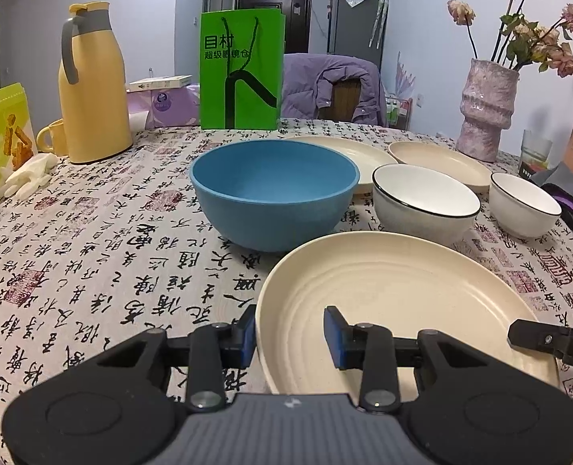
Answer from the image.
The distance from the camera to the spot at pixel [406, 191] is 316 mm.
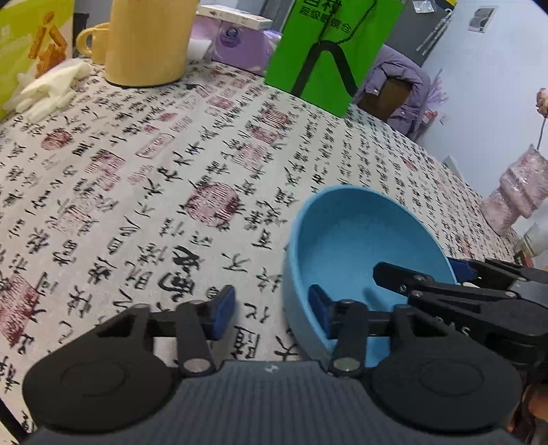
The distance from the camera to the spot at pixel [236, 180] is 258 mm.
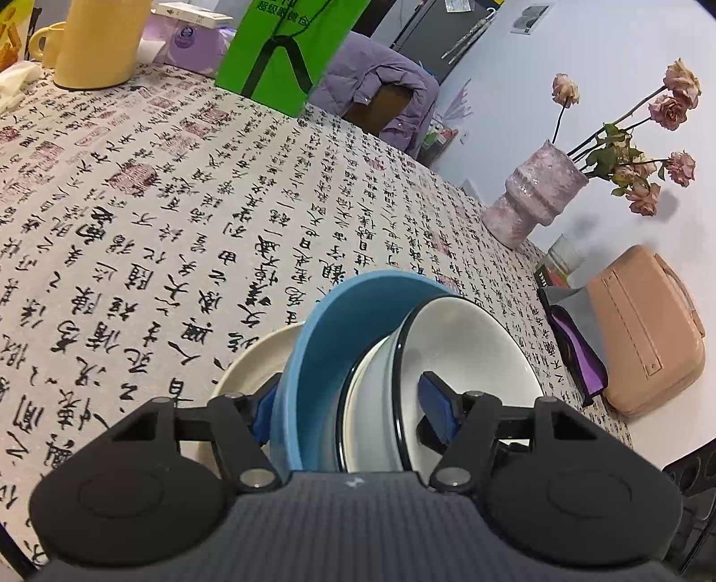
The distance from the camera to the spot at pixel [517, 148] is 1327 mm.
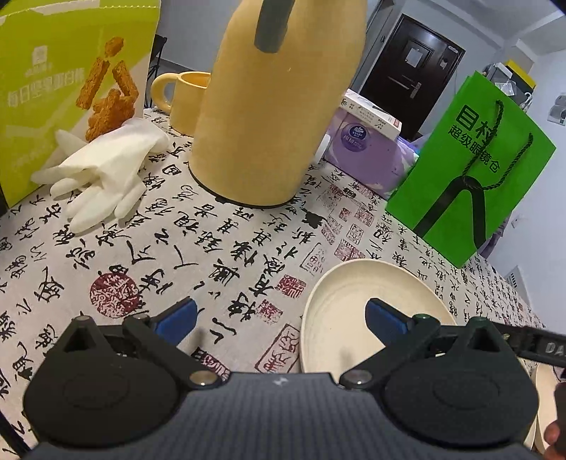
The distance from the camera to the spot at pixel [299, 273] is 246 mm.
